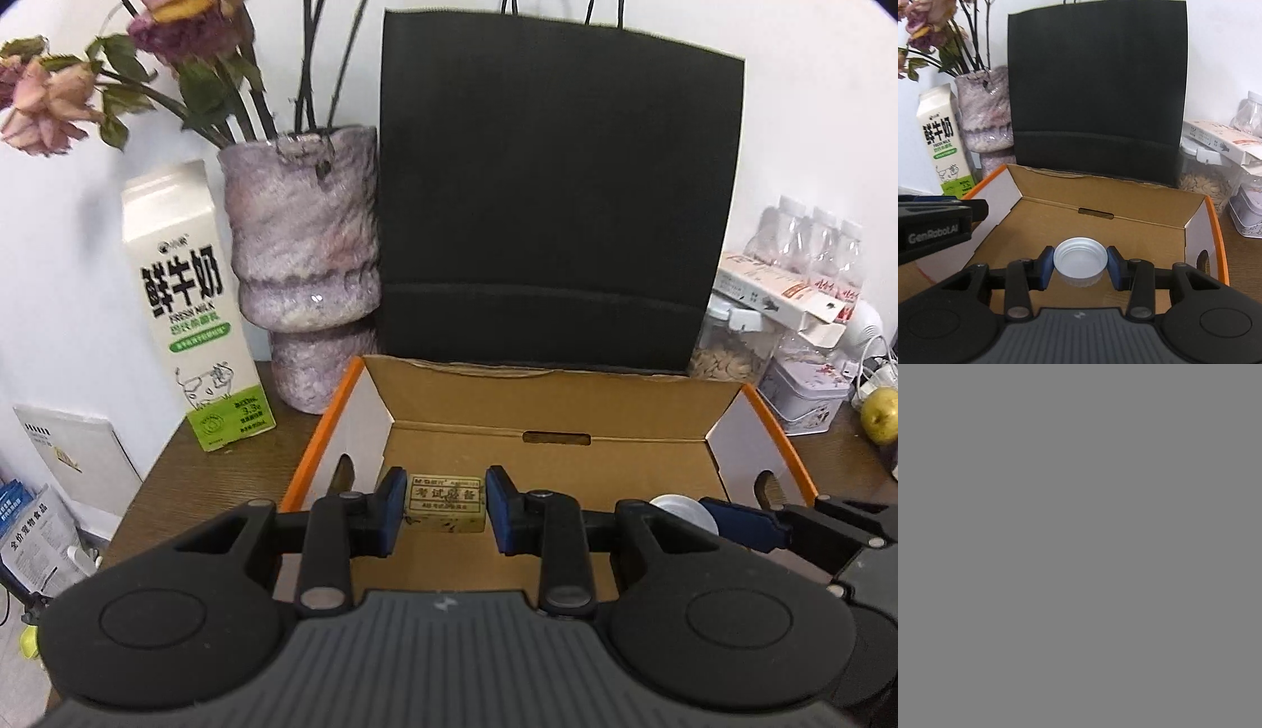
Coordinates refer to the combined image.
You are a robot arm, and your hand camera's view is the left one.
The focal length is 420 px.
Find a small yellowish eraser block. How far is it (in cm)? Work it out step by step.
Pixel: (446, 496)
Edge pixels: (444, 531), (446, 475)
Size in the image = sqrt((446 - 444)^2 + (531 - 475)^2) = 56 px
Actual size: about 1.9 cm
Distance from the camera = focal length * actual size / size in the image = 420 * 1.9 / 56 = 14.2 cm
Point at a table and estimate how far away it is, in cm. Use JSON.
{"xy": [168, 477], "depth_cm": 29.6}
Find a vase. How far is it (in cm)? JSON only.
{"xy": [303, 247], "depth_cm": 26.7}
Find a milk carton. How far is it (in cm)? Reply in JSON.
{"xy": [191, 315], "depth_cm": 26.2}
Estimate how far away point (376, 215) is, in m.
0.29
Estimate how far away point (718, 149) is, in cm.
21.0
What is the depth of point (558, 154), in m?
0.24
